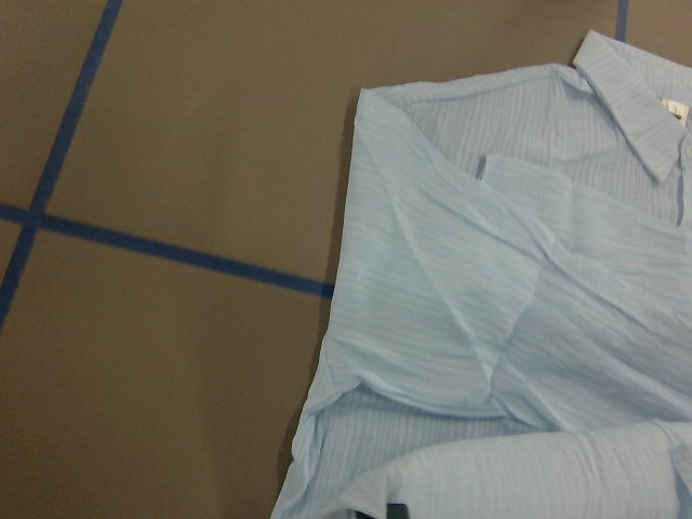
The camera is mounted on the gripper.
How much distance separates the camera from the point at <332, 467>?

31.6 centimeters.

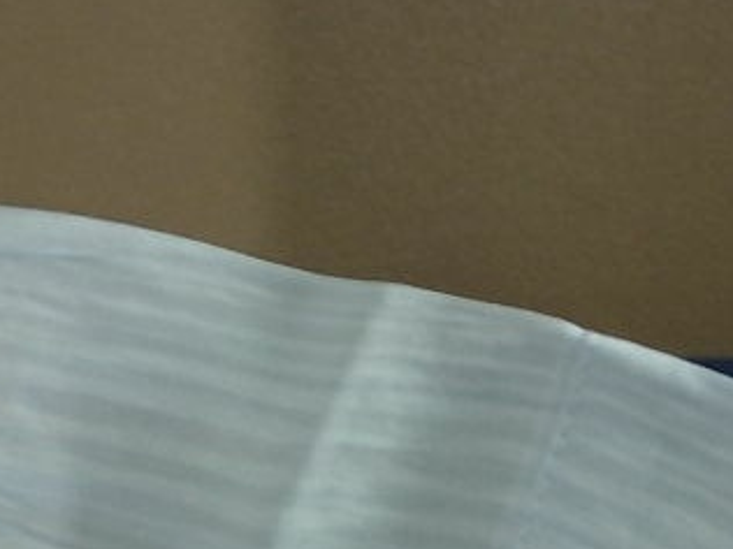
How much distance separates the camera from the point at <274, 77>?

15.2 centimeters.

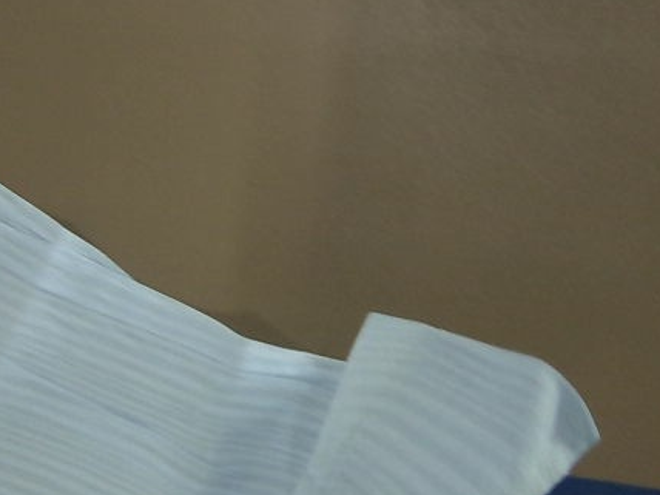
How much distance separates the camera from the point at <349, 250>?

27.6 centimeters.

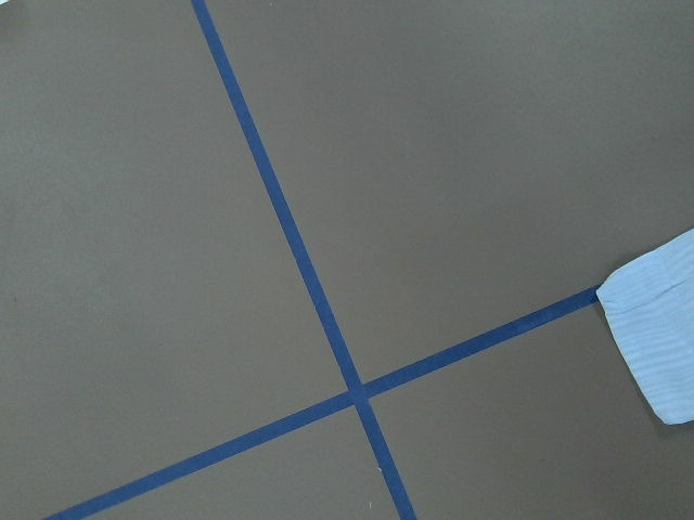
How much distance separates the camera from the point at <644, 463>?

31.7 centimeters.

